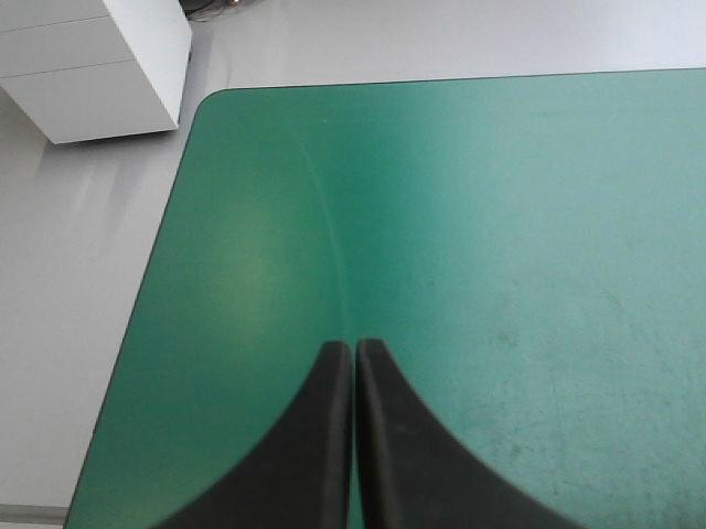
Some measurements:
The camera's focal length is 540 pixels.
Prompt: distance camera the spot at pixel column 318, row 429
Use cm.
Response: 8.1 centimeters

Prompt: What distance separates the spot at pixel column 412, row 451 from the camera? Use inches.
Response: 3.0 inches

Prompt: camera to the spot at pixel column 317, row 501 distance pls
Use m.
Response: 0.063 meters

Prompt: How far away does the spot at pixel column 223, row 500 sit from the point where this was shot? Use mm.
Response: 63 millimeters

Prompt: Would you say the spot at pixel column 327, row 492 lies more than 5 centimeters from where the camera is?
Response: Yes

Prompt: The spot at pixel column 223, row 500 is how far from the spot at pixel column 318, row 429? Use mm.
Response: 21 millimeters

